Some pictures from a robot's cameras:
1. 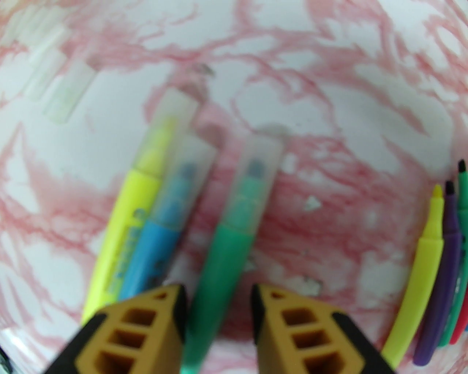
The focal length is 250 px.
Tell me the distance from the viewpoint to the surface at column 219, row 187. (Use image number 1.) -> around 10 cm
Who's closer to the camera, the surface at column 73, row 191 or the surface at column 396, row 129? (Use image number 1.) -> the surface at column 396, row 129
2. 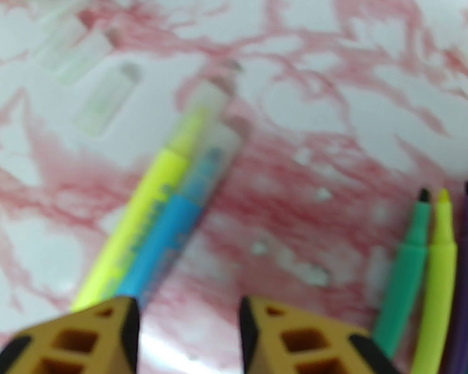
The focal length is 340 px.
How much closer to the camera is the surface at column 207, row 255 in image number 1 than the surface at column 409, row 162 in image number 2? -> 5 cm
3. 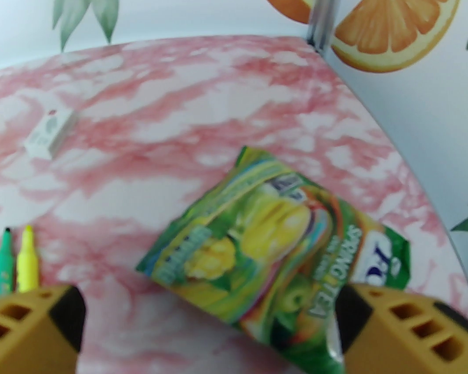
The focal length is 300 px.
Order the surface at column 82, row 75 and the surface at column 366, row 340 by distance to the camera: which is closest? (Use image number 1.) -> the surface at column 366, row 340
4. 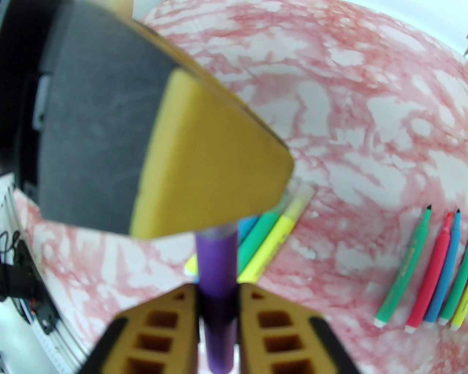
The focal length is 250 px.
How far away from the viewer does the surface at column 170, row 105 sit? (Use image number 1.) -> around 10 cm
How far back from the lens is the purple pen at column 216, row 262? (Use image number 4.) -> around 7 cm
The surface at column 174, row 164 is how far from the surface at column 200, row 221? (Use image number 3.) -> around 7 cm
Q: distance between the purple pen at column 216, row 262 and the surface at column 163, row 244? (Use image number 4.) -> around 19 cm
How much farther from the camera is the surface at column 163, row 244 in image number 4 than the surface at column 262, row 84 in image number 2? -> 10 cm
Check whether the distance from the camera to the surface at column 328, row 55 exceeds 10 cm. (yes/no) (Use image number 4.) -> yes
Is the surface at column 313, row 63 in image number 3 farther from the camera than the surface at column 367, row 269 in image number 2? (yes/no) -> yes
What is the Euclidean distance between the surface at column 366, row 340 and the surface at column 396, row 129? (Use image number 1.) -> around 9 cm
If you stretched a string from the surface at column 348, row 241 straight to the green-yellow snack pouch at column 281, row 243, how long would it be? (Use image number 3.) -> around 4 cm
